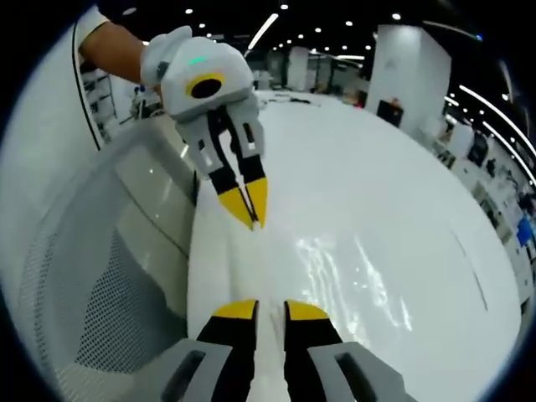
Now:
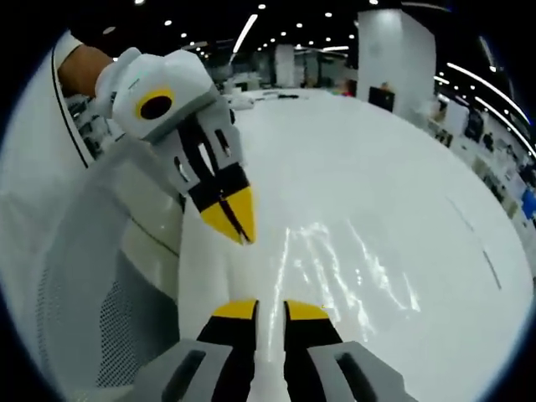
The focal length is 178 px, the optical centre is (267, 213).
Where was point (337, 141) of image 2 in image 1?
[346, 152]
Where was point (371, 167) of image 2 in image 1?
[376, 183]
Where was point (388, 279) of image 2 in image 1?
[384, 294]
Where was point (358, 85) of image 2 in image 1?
[368, 97]
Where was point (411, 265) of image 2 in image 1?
[406, 283]
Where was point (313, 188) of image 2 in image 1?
[320, 198]
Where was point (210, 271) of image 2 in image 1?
[214, 271]
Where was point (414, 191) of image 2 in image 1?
[415, 211]
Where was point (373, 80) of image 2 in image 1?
[384, 94]
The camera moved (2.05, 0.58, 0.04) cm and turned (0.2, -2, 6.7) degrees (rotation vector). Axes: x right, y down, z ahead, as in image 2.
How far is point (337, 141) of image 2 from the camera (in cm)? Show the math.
Same point in image 1: (346, 152)
Lens distortion: too large to triangulate
Estimated depth ≈ 44.5 cm
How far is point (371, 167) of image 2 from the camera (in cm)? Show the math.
Same point in image 1: (376, 183)
Lens distortion: too large to triangulate
Estimated depth ≈ 34.7 cm
